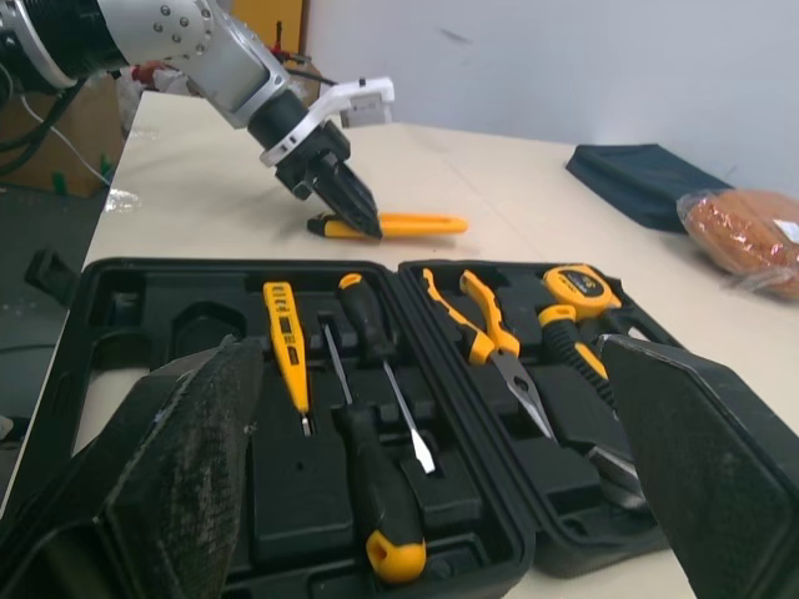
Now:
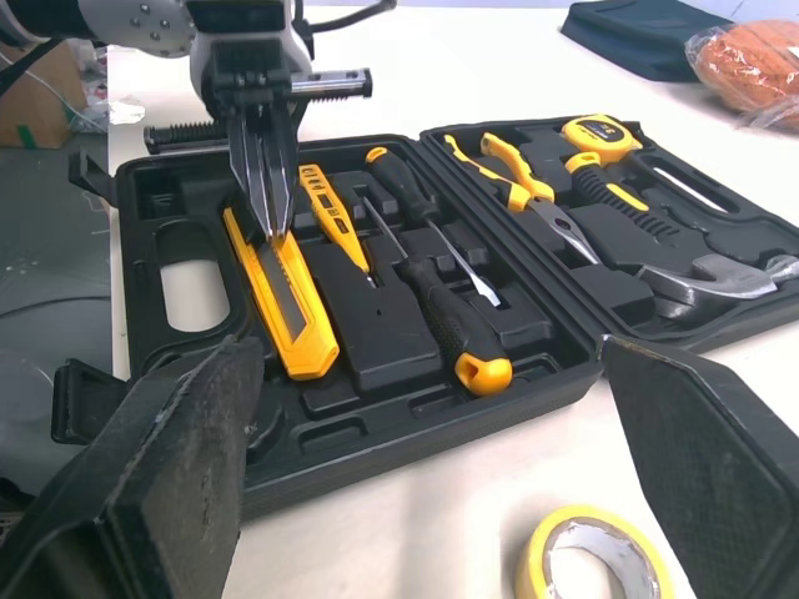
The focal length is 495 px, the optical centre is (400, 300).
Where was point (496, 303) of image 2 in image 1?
[429, 470]
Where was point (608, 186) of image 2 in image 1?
[576, 346]
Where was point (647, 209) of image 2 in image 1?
[610, 378]
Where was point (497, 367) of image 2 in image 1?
[408, 554]
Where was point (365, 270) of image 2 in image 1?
[303, 410]
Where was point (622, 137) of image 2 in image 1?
[601, 293]
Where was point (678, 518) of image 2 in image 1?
on the gripper
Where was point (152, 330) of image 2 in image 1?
[51, 459]
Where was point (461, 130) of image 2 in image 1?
[441, 265]
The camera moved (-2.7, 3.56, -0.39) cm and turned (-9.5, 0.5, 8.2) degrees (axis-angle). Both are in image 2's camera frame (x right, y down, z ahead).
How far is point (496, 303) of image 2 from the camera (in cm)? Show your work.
Match in image 1: (429, 470)
Lens distortion: small
Without the rotation = (429, 470) rotated by (9.5, -0.5, -8.2) degrees = (441, 377)
Shift in y = 377 - 303 = 74 px
Pixels from centre = 377 - 300 = 77 px
Depth = (focal length * move down - pixels from centre * move ahead) / shift = (495 * 3.56 - 77 * (-0.39)) / 74 = (1762.2 - (-30.03)) / 74 = 1792.23 / 74 = 24.2 cm
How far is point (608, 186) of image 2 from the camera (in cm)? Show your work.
Match in image 1: (576, 346)
Lens distortion: small
Without the rotation = (576, 346) rotated by (9.5, -0.5, -8.2) degrees = (570, 239)
Shift in y = 239 - 186 = 53 px
Pixels from centre = 239 - 300 = -61 px
Depth = (focal length * move down - pixels from centre * move ahead) / shift = (495 * 3.56 - (-61) * (-0.39)) / 53 = (1762.2 - 23.79) / 53 = 1738.41 / 53 = 32.8 cm
